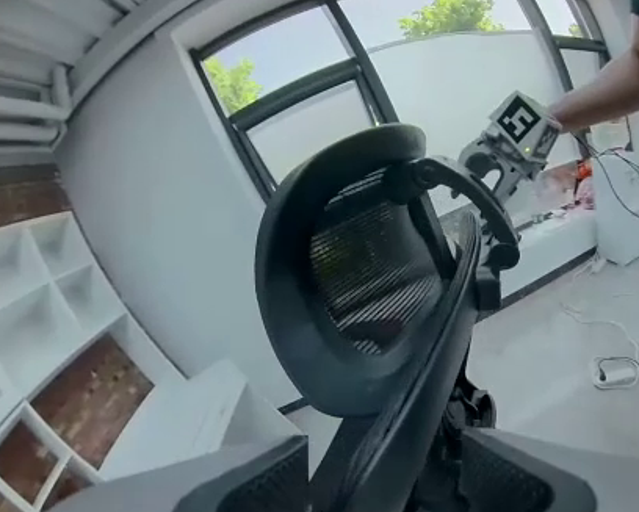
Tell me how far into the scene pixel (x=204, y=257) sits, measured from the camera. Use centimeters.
Pixel (x=204, y=257) sits about 141.0 centimeters away.
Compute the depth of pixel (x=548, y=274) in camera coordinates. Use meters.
Approximately 1.198 meters.
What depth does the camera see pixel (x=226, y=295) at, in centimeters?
It's about 145.5 centimeters away.
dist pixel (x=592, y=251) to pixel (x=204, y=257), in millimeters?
About 2769 millimeters apart.
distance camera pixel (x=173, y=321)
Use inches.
Approximately 59.3 inches.
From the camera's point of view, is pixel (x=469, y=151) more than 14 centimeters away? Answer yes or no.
yes
